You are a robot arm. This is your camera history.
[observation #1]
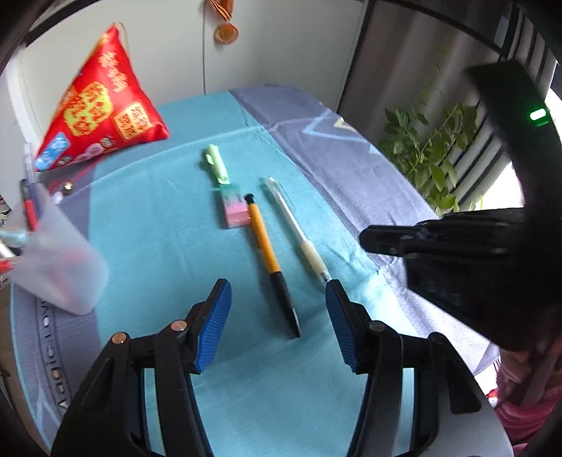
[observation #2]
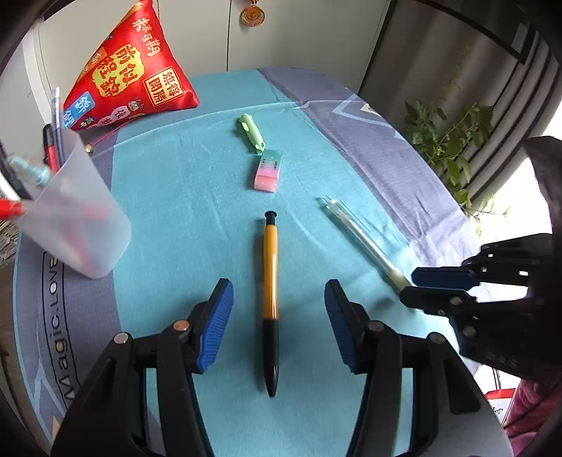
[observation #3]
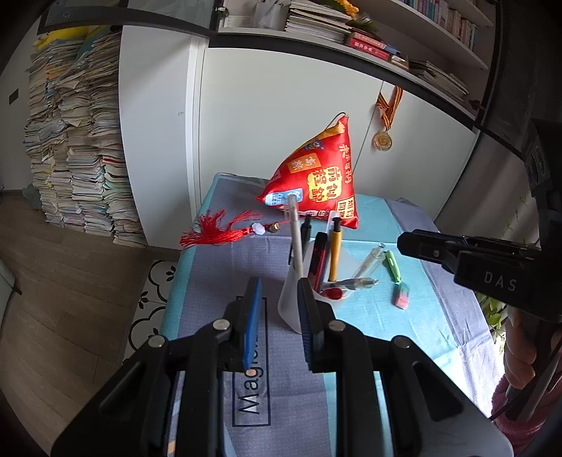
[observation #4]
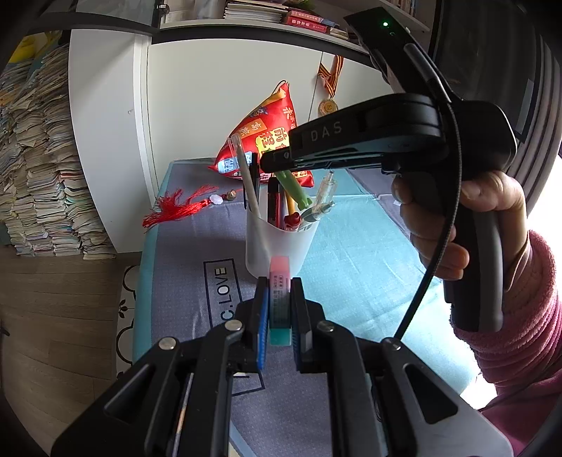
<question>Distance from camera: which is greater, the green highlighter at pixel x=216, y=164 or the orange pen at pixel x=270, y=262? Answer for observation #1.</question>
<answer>The farther one is the green highlighter.</answer>
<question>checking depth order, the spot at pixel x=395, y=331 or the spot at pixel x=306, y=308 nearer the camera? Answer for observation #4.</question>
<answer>The nearer one is the spot at pixel x=306, y=308.</answer>
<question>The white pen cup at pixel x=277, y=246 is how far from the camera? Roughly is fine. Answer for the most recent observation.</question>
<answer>8 in.</answer>
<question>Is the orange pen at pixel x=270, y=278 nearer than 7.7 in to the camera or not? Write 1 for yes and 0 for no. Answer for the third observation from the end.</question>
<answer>1</answer>
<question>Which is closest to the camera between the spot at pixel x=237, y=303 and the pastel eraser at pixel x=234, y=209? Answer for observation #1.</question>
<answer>The spot at pixel x=237, y=303 is nearer.</answer>
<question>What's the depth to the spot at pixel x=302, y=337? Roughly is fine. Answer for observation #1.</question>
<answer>I'd say 6 in.</answer>
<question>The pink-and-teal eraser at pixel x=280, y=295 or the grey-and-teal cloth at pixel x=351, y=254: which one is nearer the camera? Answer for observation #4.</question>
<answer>The pink-and-teal eraser.</answer>
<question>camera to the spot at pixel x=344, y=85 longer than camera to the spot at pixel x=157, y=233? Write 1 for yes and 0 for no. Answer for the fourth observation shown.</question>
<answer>1</answer>
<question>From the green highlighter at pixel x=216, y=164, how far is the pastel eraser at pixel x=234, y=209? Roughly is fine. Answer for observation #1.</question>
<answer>It's about 3 in.</answer>
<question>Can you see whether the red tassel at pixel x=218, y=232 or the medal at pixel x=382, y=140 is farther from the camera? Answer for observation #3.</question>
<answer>The more distant is the medal.</answer>
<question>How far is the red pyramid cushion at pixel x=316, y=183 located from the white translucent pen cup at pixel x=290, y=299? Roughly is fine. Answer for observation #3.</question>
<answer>Roughly 7 in in a straight line.</answer>
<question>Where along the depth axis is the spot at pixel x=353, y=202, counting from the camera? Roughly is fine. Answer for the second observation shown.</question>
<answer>About 8 in.</answer>
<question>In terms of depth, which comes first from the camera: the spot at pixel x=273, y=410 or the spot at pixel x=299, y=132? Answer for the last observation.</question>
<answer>That's the spot at pixel x=299, y=132.</answer>
